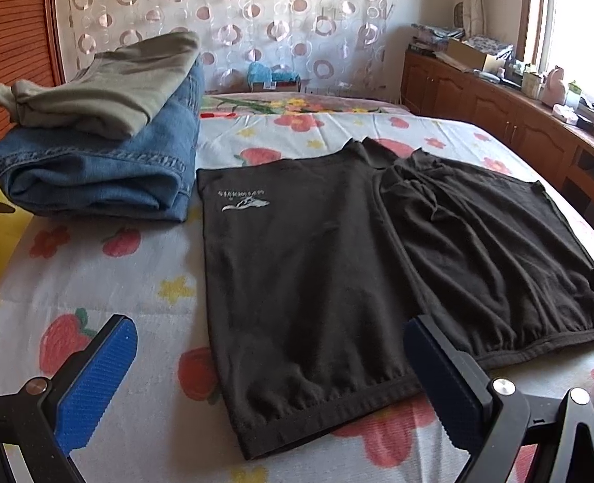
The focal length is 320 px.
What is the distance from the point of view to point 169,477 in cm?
10.6

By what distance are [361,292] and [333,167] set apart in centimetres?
15.0

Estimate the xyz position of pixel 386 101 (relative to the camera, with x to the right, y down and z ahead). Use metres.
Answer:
(0.599, -0.905, 1.892)

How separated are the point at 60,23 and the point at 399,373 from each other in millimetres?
2167

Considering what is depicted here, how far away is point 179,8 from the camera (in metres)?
1.310

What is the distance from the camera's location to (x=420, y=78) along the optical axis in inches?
65.38

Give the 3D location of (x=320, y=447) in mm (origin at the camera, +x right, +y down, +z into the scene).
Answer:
(13, 95, 125)

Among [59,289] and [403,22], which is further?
[403,22]

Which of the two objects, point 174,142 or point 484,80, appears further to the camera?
point 484,80

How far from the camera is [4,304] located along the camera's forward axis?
0.153 metres

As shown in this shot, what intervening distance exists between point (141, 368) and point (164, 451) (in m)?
0.047

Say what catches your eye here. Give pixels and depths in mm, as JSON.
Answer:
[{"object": "flowered bed", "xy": [111, 276], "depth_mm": 186}, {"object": "black shorts", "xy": [380, 266], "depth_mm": 203}, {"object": "olive garment", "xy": [106, 90], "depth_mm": 165}]

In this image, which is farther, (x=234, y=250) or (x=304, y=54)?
(x=304, y=54)

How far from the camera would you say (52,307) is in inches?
6.31

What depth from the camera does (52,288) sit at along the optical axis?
172mm

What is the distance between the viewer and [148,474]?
10.4 centimetres

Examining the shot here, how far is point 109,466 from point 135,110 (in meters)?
0.208

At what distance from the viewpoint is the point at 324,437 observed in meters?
0.129
